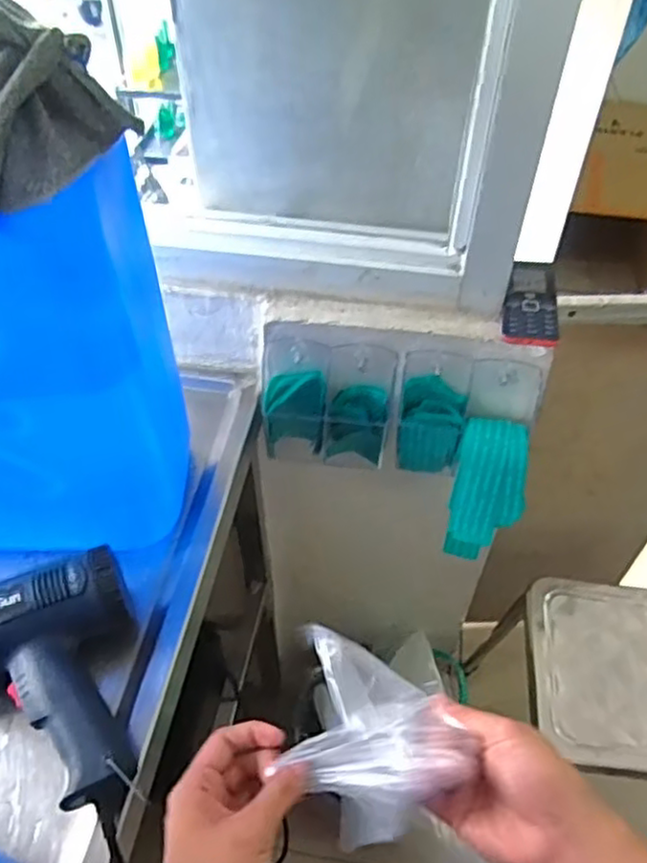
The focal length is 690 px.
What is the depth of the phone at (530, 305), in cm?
70.0
